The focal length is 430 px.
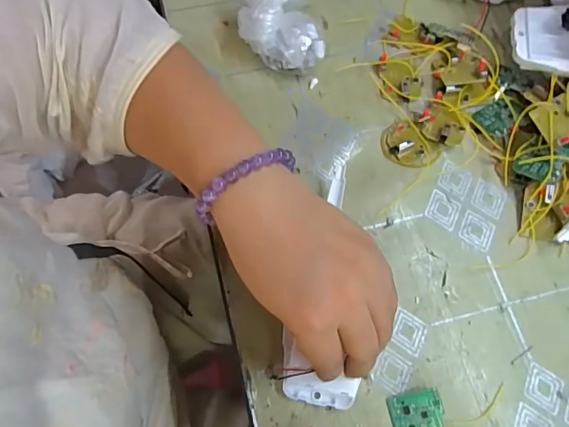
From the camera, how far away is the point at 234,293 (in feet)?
1.04

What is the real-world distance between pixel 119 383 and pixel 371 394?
182mm

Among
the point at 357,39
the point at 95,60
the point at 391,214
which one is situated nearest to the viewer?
the point at 95,60

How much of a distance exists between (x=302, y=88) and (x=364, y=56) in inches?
2.66

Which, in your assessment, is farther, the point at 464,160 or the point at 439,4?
the point at 439,4

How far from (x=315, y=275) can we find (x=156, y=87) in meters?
0.15

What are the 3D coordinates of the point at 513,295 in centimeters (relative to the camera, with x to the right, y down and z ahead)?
(17.1, 6.2, 32.0)

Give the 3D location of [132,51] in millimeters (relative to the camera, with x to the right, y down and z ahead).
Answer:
(-90, -95, 262)

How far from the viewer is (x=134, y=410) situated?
12.34 inches

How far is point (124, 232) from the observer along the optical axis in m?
0.45

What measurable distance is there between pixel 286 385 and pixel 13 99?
0.795ft

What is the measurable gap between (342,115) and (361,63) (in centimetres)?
5.4

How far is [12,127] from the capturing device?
10.68 inches

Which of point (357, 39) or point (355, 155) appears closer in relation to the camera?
point (355, 155)

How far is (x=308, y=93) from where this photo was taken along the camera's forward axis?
0.38 meters

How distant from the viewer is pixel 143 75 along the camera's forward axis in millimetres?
264

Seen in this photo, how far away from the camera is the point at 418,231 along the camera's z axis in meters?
0.34

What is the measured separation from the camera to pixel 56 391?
0.908ft

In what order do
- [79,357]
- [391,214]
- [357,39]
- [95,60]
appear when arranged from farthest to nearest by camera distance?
[357,39], [391,214], [79,357], [95,60]

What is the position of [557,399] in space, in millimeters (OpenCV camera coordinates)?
(189, 129, 292)

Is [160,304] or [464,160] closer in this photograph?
[464,160]

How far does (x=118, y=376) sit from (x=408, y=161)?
0.28 meters

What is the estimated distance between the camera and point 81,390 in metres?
0.29
